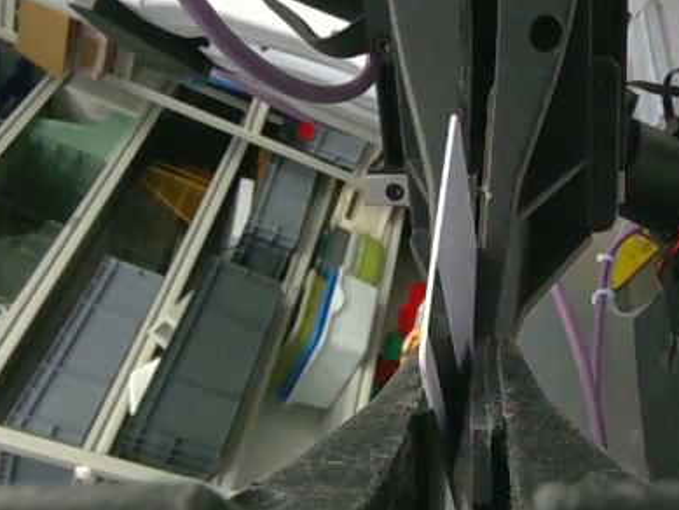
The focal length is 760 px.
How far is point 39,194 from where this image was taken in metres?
2.662

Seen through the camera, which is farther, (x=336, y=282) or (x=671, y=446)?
(x=336, y=282)

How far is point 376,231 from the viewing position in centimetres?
278.9

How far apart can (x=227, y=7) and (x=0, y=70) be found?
2737 millimetres

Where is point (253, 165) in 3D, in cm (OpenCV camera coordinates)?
(-29.3, -32.5, 286.6)

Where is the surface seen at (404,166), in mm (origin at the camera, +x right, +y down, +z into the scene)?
(20, -27, 232)

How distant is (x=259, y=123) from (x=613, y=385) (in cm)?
238.5

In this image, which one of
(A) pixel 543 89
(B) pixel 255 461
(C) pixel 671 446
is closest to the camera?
(A) pixel 543 89

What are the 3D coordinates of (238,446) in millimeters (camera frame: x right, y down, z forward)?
(-265, 524, 2175)

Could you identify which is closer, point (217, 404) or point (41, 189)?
point (217, 404)

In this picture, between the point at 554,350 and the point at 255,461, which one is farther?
the point at 255,461

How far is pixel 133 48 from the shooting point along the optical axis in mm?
491

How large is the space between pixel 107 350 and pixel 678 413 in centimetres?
204.2

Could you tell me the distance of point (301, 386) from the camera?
2.408m

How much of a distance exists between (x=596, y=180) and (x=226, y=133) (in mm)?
2753

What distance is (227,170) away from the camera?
2.771m

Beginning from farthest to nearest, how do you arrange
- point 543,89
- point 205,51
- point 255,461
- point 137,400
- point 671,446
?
point 255,461 → point 137,400 → point 205,51 → point 671,446 → point 543,89

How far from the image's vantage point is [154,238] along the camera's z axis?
2675mm

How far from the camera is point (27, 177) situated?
8.827ft

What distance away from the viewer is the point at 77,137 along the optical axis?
2.802m

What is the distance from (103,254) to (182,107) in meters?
0.607

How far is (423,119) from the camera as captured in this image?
177 millimetres

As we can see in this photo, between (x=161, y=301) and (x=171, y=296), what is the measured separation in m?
0.035
